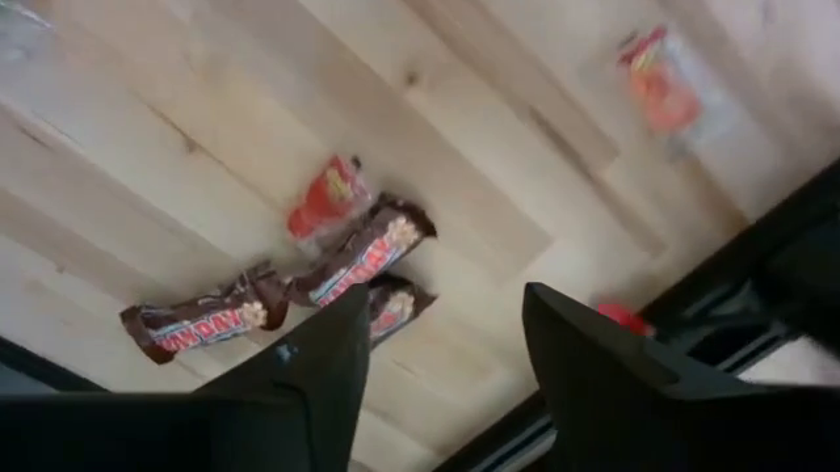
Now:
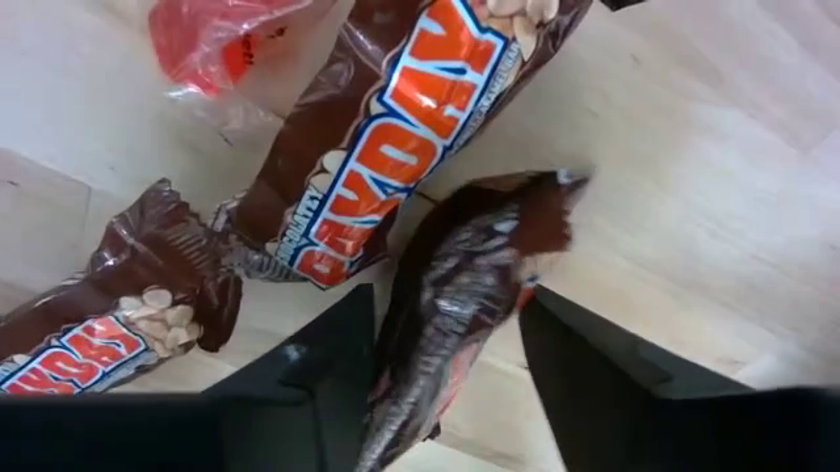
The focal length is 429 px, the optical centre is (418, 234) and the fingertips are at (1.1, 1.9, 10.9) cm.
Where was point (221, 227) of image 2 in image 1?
[288, 282]
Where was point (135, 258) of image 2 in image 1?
[249, 290]
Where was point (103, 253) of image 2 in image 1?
[237, 285]
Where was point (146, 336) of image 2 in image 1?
[245, 320]
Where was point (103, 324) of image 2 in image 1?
[230, 313]
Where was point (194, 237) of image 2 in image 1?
[273, 284]
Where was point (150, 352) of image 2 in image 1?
[244, 327]
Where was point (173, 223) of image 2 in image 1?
[266, 278]
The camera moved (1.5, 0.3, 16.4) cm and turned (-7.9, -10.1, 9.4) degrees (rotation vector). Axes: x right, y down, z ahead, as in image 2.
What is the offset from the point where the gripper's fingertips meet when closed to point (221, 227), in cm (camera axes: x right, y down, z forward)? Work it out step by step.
In image 1: (288, 282)
Lens distortion: small
Without the rotation = (288, 282) rotated by (7.9, 10.1, -9.4) degrees = (372, 236)
Disparity in x = 372 - 221 = 151 px
Pixels from centre = 372 - 418 = -46 px
Depth = (focal length · move right - pixels from centre · move ahead) / disparity = (429 · 1.5 - (-46) · 16.4) / 151 = (643.5 - (-754.4)) / 151 = 1397.9 / 151 = 9.3 cm
Right of the camera = (x - centre x) · depth / focal length = (221 - 418) · 9.3 / 429 = -4.3 cm
Down from the camera = (y - centre y) · depth / focal length = (227 - 234) · 9.3 / 429 = -0.2 cm
From the fingertips = (right, down, depth) - fingertips = (-4.3, -0.2, 9.3) - (1.1, 1.9, 10.9) = (-5.4, -2.1, -1.6) cm
If I closed now, would that point be between the fingertips? no
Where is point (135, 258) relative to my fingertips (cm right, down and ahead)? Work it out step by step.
In image 1: (249, 290)
Lens distortion: small
Without the rotation = (249, 290) rotated by (7.9, 10.1, -9.4) degrees = (339, 249)
Disparity in x = 339 - 135 = 204 px
Pixels from centre = 339 - 418 = -79 px
Depth = (focal length · move right - pixels from centre · move ahead) / disparity = (429 · 1.5 - (-79) · 16.4) / 204 = (643.5 - (-1295.6)) / 204 = 1939.1 / 204 = 9.5 cm
Right of the camera = (x - centre x) · depth / focal length = (135 - 418) · 9.5 / 429 = -6.3 cm
Down from the camera = (y - centre y) · depth / focal length = (258 - 234) · 9.5 / 429 = 0.5 cm
From the fingertips = (right, down, depth) - fingertips = (-6.3, 0.5, 9.5) - (1.1, 1.9, 10.9) = (-7.4, -1.4, -1.4) cm
If I closed now, would that point be between the fingertips? no
